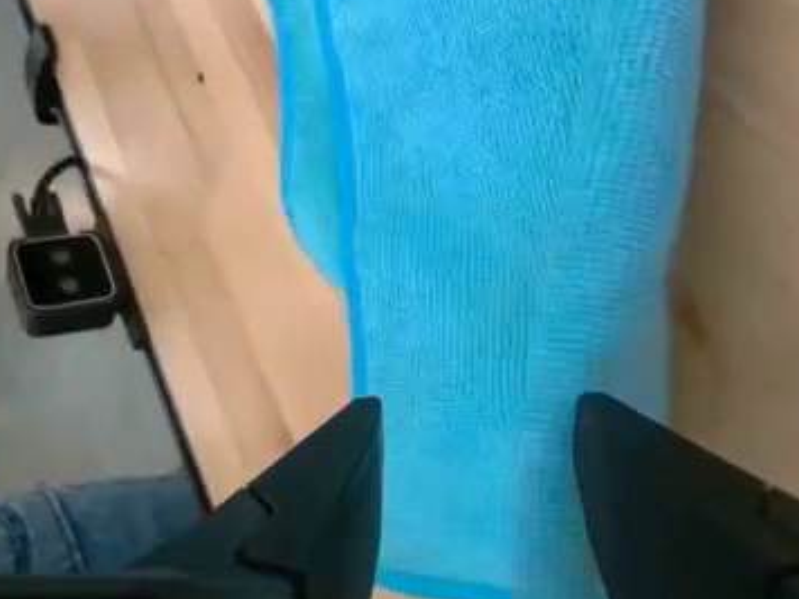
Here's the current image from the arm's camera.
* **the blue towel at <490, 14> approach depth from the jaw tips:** 9.3 centimeters.
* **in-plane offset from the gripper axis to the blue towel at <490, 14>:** 1.0 centimeters right / 5.9 centimeters up.
